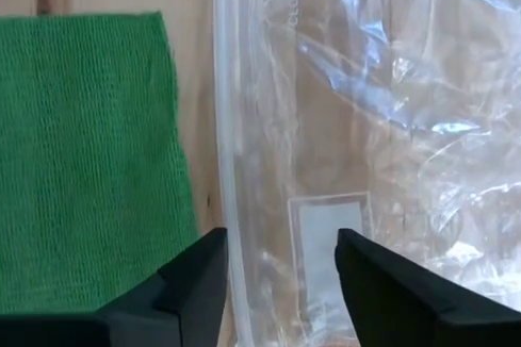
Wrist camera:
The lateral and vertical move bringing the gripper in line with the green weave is 0.08 m left and 0.01 m up.
